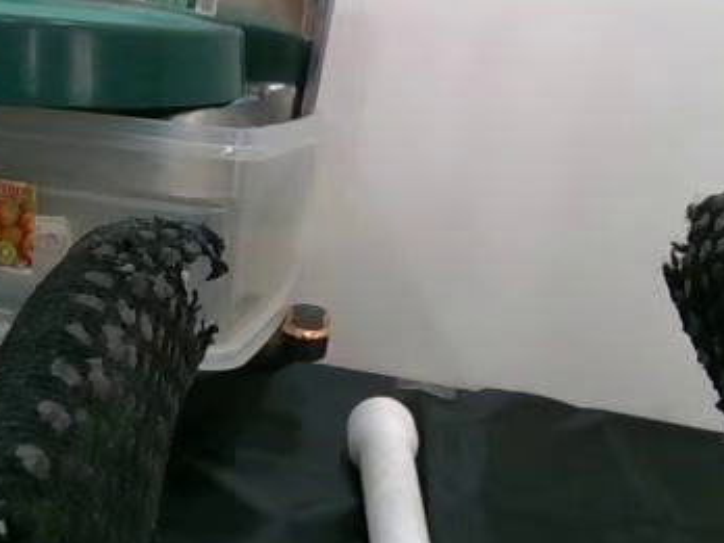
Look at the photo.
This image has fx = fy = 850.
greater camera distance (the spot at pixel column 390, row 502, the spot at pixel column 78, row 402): The spot at pixel column 390, row 502
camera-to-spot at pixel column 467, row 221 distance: 0.750 m
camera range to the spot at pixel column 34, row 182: 0.493 m
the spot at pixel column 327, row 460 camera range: 0.611 m
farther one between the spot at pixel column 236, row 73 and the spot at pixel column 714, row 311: The spot at pixel column 236, row 73
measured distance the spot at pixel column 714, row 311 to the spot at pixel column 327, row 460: 0.540 m
